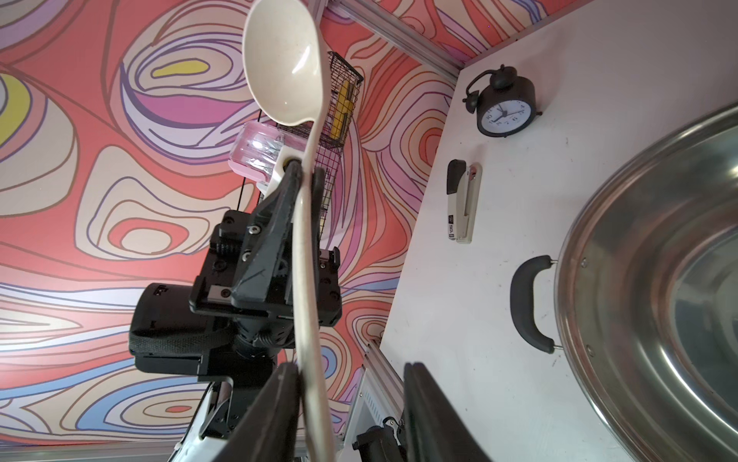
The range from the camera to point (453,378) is 18.1 inches.
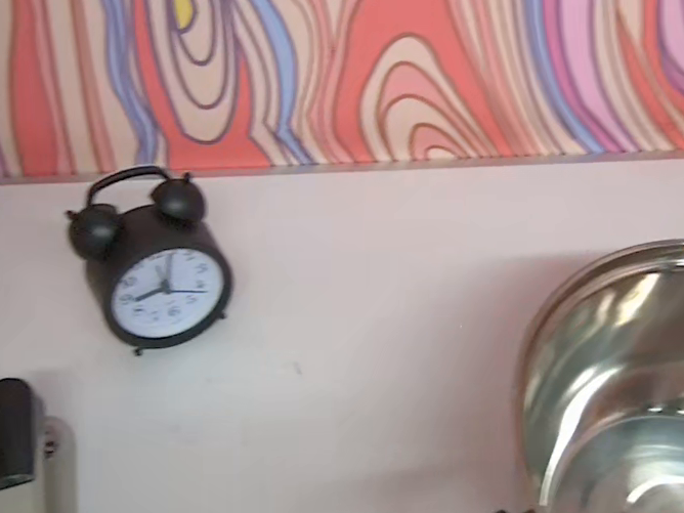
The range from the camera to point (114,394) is 18.9 inches.
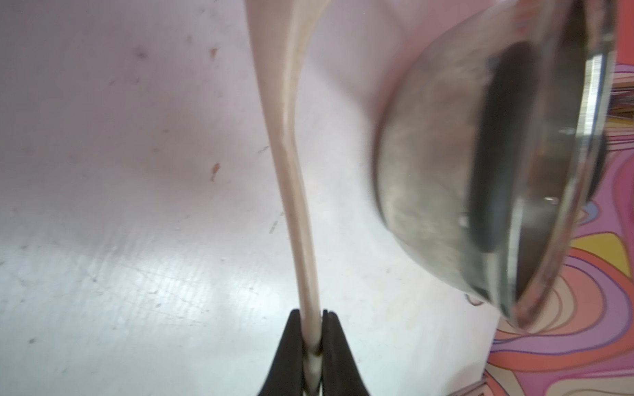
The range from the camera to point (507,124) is 3.4 inches.
